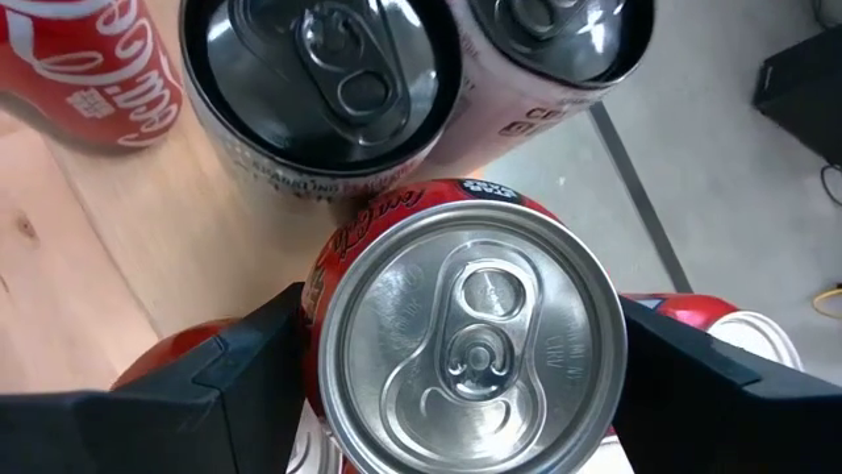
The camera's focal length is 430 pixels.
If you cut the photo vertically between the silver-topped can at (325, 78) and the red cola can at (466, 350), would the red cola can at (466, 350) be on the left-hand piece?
no
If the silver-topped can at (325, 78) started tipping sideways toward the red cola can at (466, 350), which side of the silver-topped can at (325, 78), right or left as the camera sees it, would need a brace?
right
